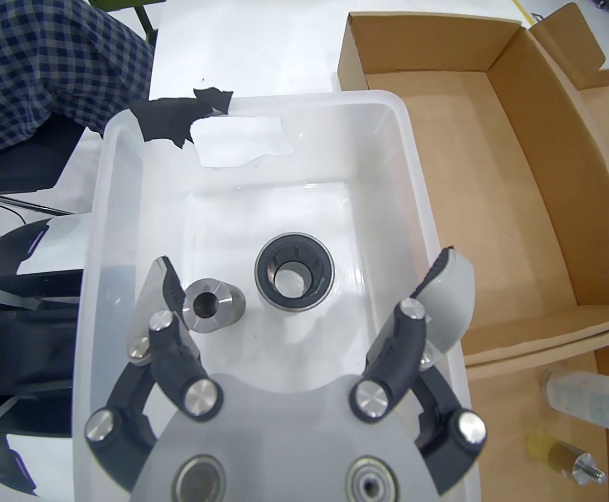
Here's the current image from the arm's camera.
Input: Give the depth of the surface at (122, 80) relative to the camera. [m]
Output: 0.369
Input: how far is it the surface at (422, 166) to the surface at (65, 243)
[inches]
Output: 26.4
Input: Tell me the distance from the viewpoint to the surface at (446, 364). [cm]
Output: 11.1
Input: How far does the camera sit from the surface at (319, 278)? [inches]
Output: 5.9
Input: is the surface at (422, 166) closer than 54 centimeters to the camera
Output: Yes.
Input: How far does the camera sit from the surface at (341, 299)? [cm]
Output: 21.2
